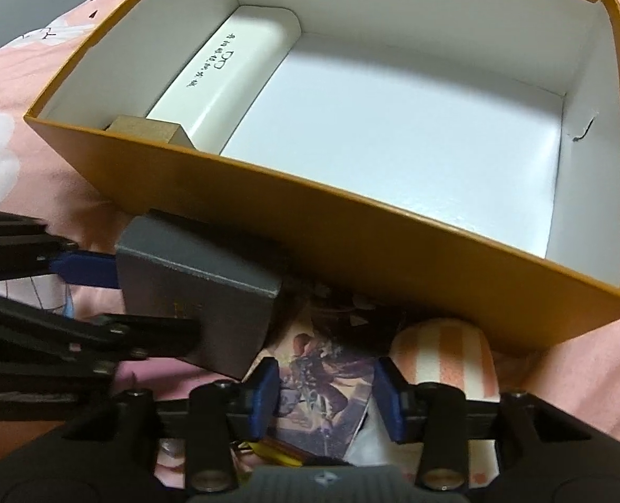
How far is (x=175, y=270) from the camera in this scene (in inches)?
6.17

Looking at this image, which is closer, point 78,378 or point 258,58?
point 78,378

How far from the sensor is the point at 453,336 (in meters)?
0.162

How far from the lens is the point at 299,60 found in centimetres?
30.3

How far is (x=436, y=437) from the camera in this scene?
69mm

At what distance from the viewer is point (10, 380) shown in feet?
0.277

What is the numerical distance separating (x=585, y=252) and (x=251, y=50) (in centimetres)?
27.2

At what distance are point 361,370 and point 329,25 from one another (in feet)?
0.922

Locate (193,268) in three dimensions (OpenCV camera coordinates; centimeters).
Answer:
(-4.8, 0.7, 15.7)

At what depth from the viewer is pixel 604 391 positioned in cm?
13.9

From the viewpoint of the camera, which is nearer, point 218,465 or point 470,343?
point 218,465

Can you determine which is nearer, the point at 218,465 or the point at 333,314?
the point at 218,465

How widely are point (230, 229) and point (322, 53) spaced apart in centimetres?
21.2

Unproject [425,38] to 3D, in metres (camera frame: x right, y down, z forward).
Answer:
(0.089, -0.172, 0.272)

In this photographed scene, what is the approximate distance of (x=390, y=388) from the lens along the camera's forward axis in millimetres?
104

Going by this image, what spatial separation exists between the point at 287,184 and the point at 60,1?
4.915 ft

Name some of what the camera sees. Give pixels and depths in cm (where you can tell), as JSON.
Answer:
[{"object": "small brown block", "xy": [141, 128]}, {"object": "pink-striped roll", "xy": [445, 355], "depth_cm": 15.6}, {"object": "dark grey box", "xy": [197, 287], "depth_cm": 16.0}, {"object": "picture card", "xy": [318, 392], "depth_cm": 16.9}, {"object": "white case", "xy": [228, 81], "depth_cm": 27.4}]

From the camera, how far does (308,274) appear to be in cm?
20.0
